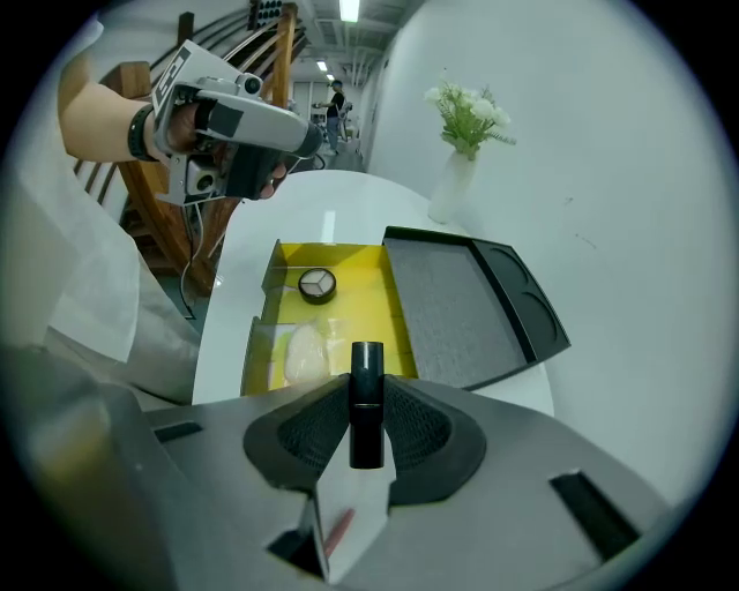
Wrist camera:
Along the camera's viewing axis, the black lipstick tube at 365,391 is 11 centimetres out.
The real-world width of the round compact at 315,285 is close to 5 centimetres.
Of the pale puff at 304,352 and the white vase at 454,191, the one sitting further away is the white vase.
